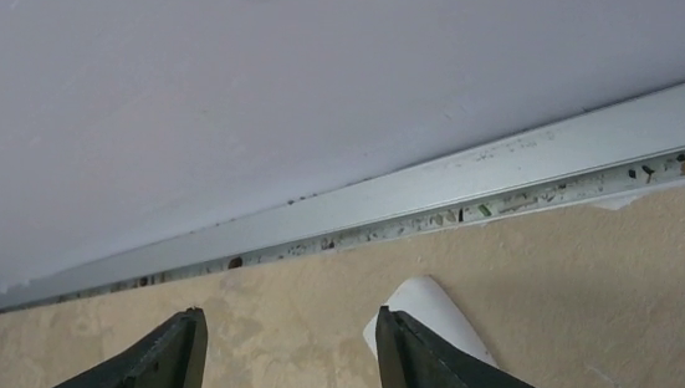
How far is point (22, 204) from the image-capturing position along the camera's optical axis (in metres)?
0.306

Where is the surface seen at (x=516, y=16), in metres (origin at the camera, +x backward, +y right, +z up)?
(-0.148, 0.046, 0.047)

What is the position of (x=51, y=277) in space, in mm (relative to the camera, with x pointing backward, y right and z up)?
(-472, -268, -77)

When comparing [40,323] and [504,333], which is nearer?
[504,333]

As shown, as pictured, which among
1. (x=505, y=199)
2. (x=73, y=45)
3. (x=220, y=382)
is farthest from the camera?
(x=220, y=382)

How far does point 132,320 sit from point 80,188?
0.329 ft

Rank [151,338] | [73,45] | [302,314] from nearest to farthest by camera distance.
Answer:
[151,338]
[73,45]
[302,314]

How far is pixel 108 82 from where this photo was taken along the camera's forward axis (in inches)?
7.31

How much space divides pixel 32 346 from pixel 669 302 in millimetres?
461

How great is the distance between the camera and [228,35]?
16.0 cm

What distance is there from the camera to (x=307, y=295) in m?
0.236

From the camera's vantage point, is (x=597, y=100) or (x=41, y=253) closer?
(x=597, y=100)

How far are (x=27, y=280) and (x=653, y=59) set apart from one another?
1.815ft

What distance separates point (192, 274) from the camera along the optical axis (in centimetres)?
32.6

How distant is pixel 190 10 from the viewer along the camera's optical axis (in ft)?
0.497

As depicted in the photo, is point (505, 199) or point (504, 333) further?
point (505, 199)

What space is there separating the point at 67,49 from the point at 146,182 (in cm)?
10.6

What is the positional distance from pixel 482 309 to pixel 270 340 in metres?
0.105

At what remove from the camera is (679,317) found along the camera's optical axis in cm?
14.5

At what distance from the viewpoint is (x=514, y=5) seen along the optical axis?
14.5cm

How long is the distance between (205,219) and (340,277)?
119mm

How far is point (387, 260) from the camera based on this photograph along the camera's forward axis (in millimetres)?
213

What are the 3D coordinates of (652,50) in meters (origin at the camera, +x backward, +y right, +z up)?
(-0.159, 0.086, 0.040)
